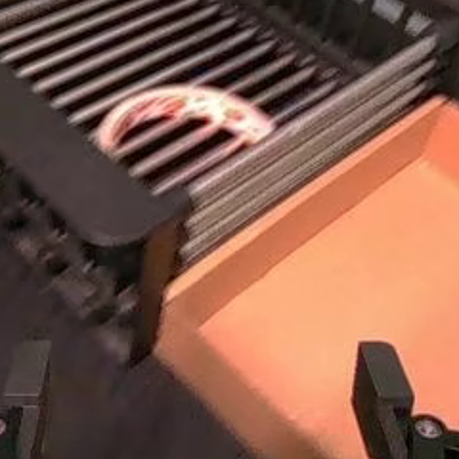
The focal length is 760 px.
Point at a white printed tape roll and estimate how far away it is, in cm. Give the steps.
Pixel: (180, 100)
Edges: (104, 120), (261, 112)
Span in pixels = √((261 - 104)² + (120 - 112)²) = 157 px
Real span ≈ 8.2 cm
Depth = focal length · real span / span in pixels = 760 · 8.2 / 157 = 39.7 cm
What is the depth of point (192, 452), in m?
0.28
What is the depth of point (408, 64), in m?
0.35
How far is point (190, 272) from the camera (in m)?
0.29
